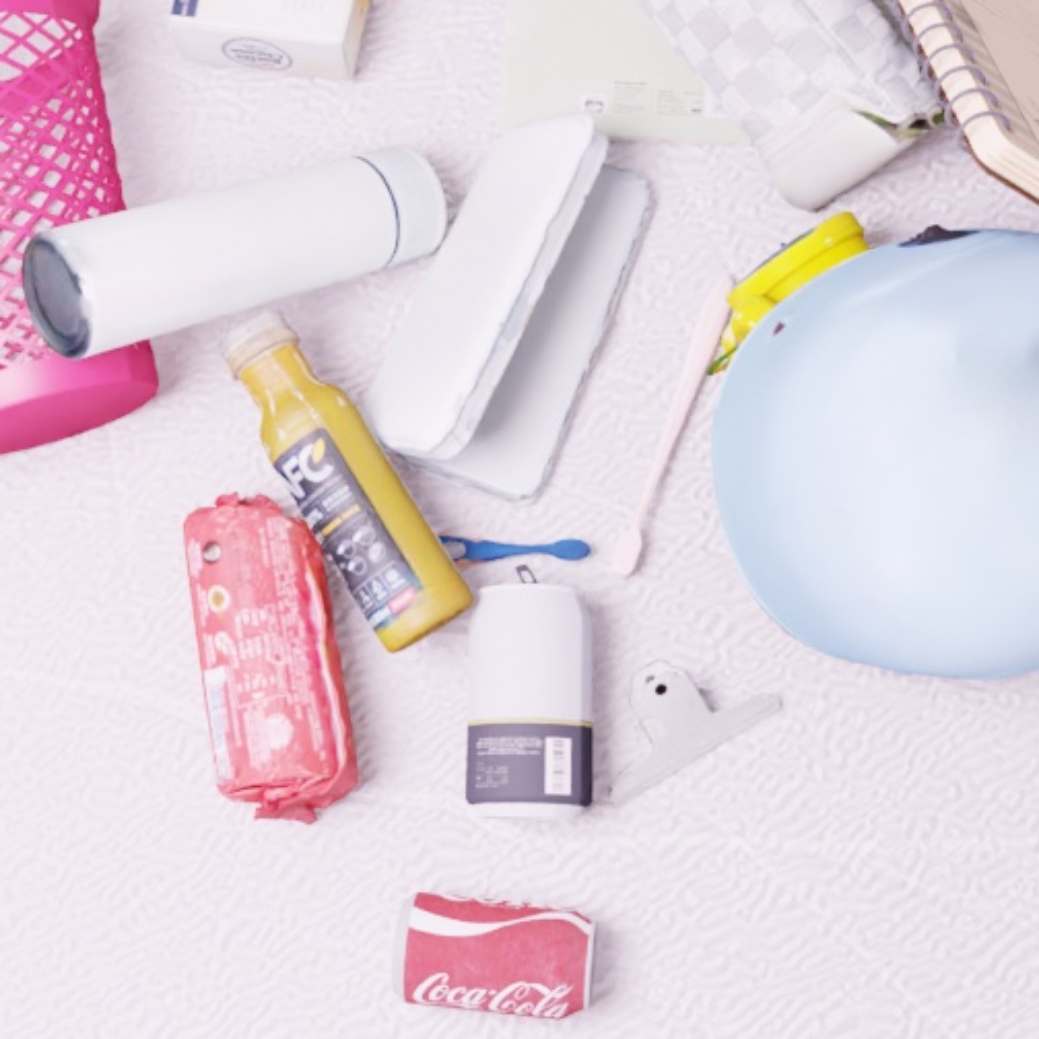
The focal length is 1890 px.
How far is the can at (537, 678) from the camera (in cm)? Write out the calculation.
Edges: (528, 568), (521, 818)
Physical span across the view ≈ 12.8 cm
Span in the image = sqrt((528 - 521)^2 + (818 - 568)^2) = 250 px
Distance = focal length * physical span / span in the image = 1890 * 12.8 / 250 = 96.8 cm
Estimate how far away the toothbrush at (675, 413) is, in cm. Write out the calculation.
Edges: (727, 275), (619, 577)
Physical span across the view ≈ 17.4 cm
Span in the image = sqrt((727 - 619)^2 + (577 - 275)^2) = 321 px
Distance = focal length * physical span / span in the image = 1890 * 17.4 / 321 = 102.4 cm
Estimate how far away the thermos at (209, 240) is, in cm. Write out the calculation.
Edges: (25, 302), (444, 195)
Physical span across the view ≈ 22.6 cm
Span in the image = sqrt((444 - 25)^2 + (302 - 195)^2) = 432 px
Distance = focal length * physical span / span in the image = 1890 * 22.6 / 432 = 98.9 cm
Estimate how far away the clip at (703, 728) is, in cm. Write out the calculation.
Edges: (605, 802), (780, 697)
Physical span across the view ≈ 10.5 cm
Span in the image = sqrt((780 - 605)^2 + (802 - 697)^2) = 204 px
Distance = focal length * physical span / span in the image = 1890 * 10.5 / 204 = 97.3 cm
